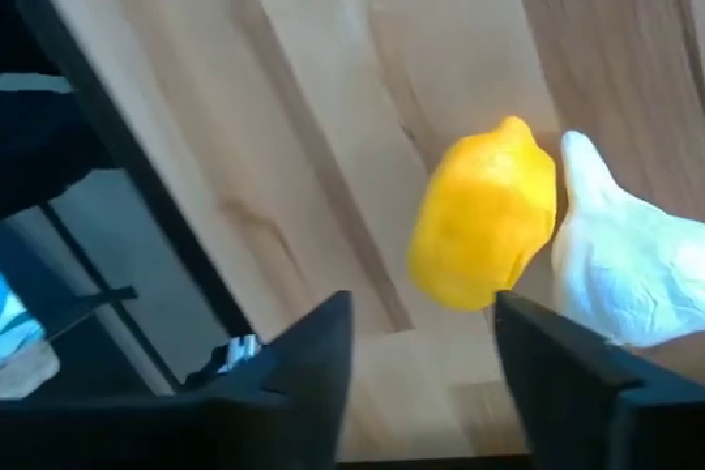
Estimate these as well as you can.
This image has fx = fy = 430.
- Reading the image from its right edge, does the yellow lemon at x=485, y=216 come later than the white garlic bulb at x=645, y=263?
[A] yes
[B] no
- [A]
- Poking the yellow lemon at x=485, y=216 so it drifts toward the white garlic bulb at x=645, y=263: left or right side, as the camera sees it?
[A] right
[B] left
- [B]
